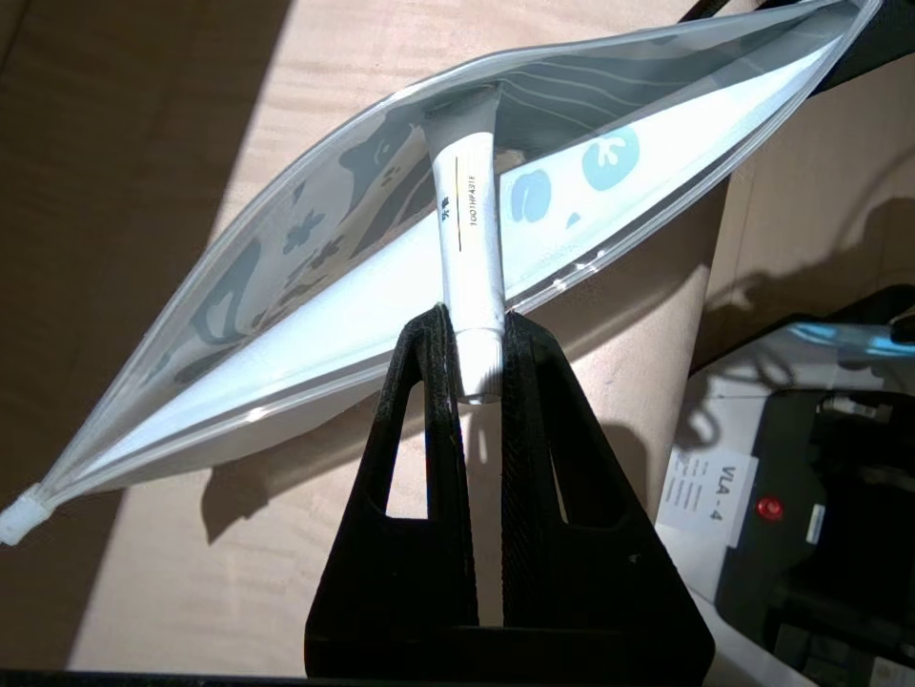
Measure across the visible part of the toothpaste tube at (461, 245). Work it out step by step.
Physical span ≈ 1.2 cm
Edge pixels: (439, 247), (500, 244)
Span in the image = √((500 − 439)² + (247 − 244)²) = 61 px
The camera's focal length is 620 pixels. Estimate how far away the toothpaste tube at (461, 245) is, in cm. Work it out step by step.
Depth = focal length × physical span / span in the image = 620 × 1.2 / 61 = 12.2 cm
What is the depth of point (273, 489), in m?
0.257
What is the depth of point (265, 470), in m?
0.259
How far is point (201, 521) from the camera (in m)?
0.260
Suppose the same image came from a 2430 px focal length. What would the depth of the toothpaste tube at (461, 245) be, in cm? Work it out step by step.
Depth = focal length × physical span / span in the image = 2430 × 1.2 / 61 = 47.8 cm
